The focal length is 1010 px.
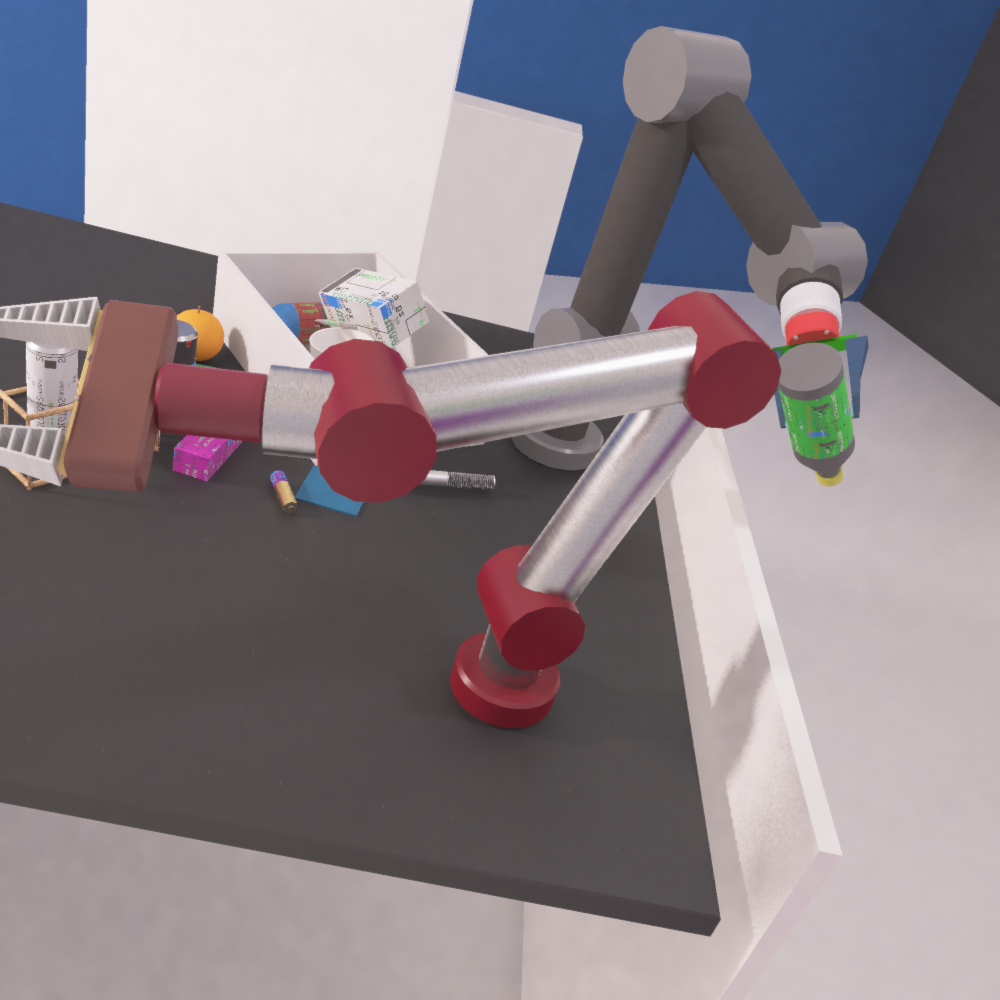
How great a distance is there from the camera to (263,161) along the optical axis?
2.483 meters

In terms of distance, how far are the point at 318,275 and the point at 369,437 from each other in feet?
3.129

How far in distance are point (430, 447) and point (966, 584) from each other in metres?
2.926

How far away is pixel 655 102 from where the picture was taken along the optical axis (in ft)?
3.748

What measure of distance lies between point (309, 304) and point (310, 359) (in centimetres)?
28.5

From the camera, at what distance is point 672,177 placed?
120.6cm

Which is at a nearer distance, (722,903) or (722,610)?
(722,903)

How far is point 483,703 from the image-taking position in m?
0.975

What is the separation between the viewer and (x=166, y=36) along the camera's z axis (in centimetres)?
233.4

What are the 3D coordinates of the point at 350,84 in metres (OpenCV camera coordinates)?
(-0.353, -0.981, 2.375)

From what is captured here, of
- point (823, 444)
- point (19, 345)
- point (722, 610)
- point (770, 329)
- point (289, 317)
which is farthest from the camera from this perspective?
point (770, 329)

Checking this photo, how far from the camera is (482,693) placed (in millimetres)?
974

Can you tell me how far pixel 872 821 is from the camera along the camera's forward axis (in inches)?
87.94

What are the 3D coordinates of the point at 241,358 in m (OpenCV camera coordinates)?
(-0.370, -0.203, 1.440)

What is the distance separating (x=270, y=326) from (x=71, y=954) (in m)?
1.042

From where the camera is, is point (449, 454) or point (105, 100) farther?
point (105, 100)

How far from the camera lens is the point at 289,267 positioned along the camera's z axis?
152.3 cm
